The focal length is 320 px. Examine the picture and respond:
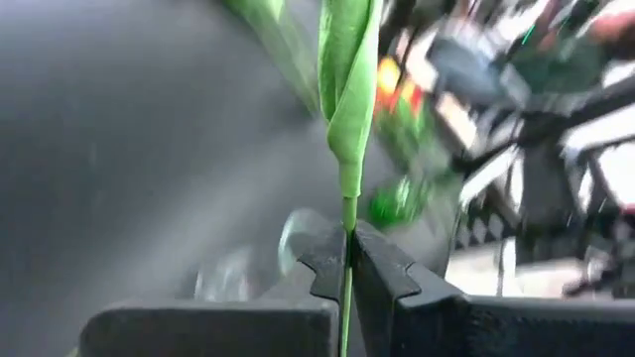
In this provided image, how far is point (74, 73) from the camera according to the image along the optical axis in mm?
302

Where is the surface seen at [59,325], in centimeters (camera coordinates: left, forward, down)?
(18.9, 23.1, 10.5)

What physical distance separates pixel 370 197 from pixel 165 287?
319 mm

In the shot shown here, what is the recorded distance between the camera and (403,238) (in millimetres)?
519

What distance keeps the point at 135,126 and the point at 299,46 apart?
0.32 m

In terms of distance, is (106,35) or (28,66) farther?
(106,35)

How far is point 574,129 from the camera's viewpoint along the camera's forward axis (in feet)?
1.96

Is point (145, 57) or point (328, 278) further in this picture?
point (145, 57)

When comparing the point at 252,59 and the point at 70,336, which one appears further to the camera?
the point at 252,59

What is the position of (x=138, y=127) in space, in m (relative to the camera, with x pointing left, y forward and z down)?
(0.182, 0.321, -0.054)

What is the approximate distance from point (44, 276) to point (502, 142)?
0.77 meters

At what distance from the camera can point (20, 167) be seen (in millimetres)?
251

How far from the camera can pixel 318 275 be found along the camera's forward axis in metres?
0.07

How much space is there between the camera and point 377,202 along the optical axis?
486 millimetres

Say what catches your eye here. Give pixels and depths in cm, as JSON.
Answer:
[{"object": "folded leaf", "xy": [346, 89], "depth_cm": 9.0}]

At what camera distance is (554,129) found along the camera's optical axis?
2.022ft

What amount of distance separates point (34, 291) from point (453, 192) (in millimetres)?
670

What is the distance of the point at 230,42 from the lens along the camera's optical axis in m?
0.44
